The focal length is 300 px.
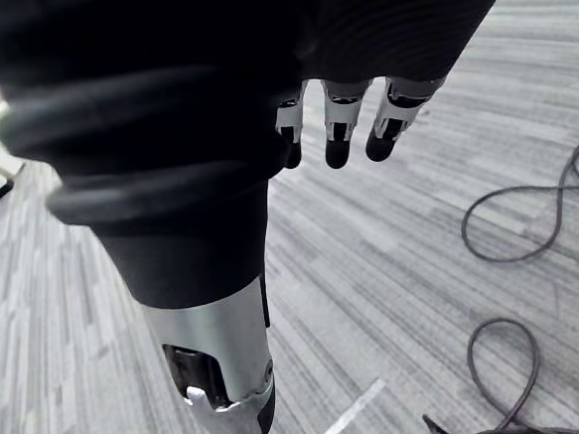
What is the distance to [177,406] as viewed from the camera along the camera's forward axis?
0.521m

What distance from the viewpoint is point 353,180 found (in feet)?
2.299

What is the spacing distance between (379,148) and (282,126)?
7.6 centimetres

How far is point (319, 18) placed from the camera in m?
0.060

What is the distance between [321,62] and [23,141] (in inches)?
2.42

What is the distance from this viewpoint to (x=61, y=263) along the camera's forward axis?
1.127 m

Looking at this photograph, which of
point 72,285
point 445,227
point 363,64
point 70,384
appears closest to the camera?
point 363,64

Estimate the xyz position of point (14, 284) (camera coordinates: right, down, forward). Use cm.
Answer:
(-110.8, 27.3, 119.3)

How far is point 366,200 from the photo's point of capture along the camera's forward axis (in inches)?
25.24

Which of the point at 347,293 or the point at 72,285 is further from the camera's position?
the point at 72,285

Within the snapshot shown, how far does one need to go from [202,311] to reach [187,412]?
56.9 centimetres

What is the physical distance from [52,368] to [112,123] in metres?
1.019

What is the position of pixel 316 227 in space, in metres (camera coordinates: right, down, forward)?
(0.059, 0.024, 0.656)

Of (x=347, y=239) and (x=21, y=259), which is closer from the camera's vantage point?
(x=347, y=239)

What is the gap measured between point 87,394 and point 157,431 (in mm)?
261

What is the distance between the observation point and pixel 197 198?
0.166ft

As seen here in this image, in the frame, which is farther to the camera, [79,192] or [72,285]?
[72,285]

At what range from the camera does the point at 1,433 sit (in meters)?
0.697

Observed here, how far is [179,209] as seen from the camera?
0.050 m

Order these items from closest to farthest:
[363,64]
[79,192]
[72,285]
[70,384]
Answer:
[79,192], [363,64], [70,384], [72,285]

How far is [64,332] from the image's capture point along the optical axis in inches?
33.28

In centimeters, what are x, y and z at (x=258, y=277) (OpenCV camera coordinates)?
(-0.7, 1.4, 6.9)

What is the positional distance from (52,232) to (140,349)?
1050 mm
